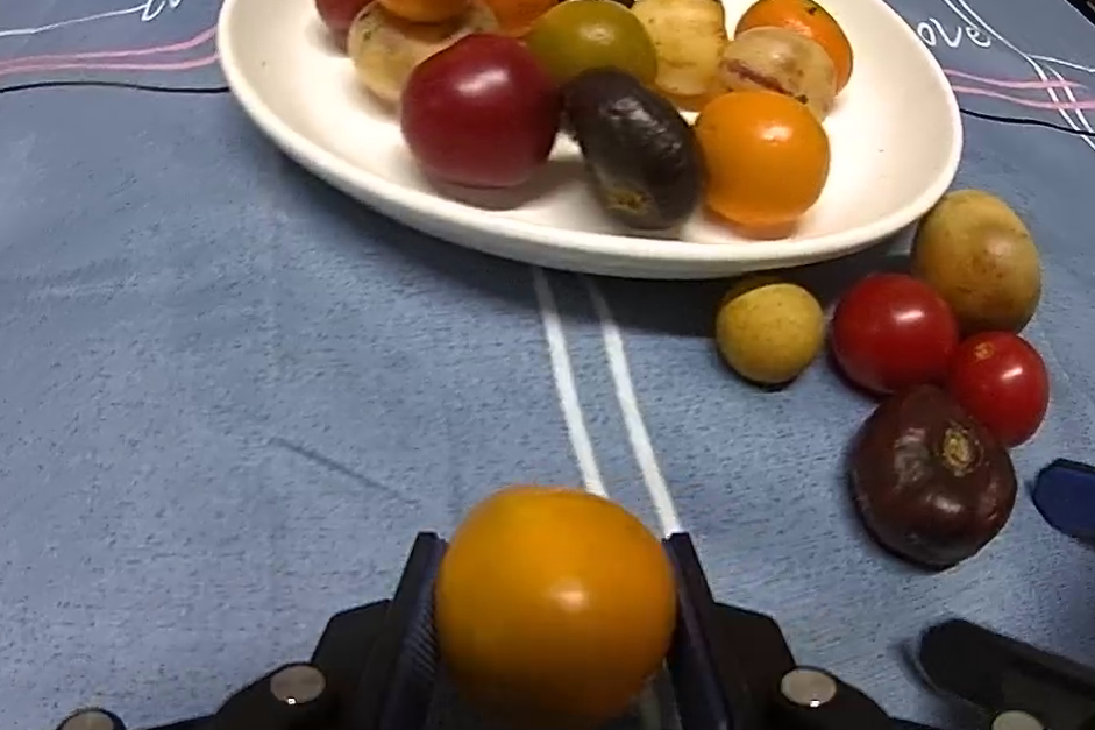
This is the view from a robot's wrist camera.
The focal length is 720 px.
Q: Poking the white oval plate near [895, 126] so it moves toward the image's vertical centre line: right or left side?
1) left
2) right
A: 2
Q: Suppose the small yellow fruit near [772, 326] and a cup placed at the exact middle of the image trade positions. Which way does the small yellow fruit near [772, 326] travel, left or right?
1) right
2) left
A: 2
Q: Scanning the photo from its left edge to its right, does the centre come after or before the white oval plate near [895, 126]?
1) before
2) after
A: 1
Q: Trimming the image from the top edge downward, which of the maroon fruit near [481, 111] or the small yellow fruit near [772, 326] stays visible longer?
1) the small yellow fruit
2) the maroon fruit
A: 1
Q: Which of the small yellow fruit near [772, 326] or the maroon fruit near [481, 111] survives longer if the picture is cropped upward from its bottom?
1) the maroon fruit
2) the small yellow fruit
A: 1
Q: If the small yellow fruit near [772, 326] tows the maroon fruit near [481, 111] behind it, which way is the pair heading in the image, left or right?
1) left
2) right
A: 2
